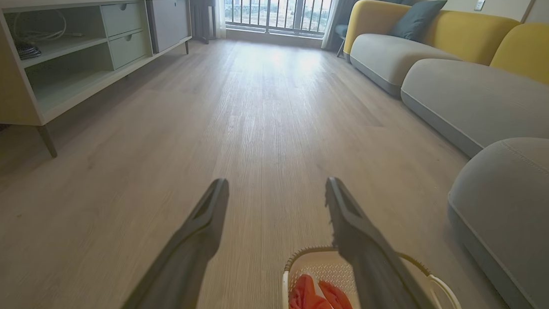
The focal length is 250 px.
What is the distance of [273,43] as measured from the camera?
3.577m

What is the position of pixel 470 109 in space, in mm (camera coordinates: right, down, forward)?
(941, -215, 1127)

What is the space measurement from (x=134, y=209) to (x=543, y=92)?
67.54 inches

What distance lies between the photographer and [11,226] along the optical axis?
67.2 cm

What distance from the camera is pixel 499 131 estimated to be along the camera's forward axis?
0.969 m

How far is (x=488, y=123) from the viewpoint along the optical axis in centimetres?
102.4

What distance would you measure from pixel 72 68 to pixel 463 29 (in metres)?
2.649

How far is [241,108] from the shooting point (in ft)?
4.849

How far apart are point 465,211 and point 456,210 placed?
3.1 cm

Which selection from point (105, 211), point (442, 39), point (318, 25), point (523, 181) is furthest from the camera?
point (318, 25)

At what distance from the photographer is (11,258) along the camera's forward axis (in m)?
0.594

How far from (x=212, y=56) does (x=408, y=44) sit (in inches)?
72.80

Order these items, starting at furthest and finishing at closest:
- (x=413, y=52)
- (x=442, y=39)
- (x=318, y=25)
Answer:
1. (x=318, y=25)
2. (x=442, y=39)
3. (x=413, y=52)

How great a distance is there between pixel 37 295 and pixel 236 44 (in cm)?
322.1

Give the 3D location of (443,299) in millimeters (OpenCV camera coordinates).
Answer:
(305, 263, 421)

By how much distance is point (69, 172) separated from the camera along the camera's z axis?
2.898 feet

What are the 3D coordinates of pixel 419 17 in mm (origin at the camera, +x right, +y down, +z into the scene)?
(1386, -1320, 2268)

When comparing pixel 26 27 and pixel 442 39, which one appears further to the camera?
pixel 442 39

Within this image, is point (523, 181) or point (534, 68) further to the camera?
point (534, 68)

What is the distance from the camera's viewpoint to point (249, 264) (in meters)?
0.634

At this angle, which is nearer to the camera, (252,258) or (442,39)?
(252,258)

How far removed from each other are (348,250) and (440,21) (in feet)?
9.114

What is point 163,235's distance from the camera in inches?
27.11
